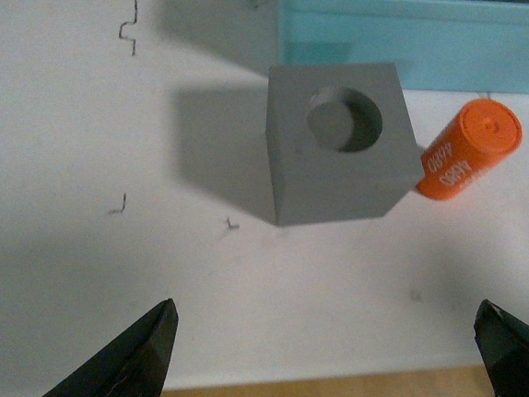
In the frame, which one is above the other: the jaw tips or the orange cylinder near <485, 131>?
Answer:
the orange cylinder near <485, 131>
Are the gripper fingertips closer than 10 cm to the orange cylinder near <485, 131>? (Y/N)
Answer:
N
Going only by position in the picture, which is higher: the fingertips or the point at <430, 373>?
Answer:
the fingertips
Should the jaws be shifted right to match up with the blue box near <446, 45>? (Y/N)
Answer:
Y
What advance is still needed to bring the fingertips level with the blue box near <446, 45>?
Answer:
24.4 cm
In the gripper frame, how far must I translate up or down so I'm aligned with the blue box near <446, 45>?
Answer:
up: 4.9 cm
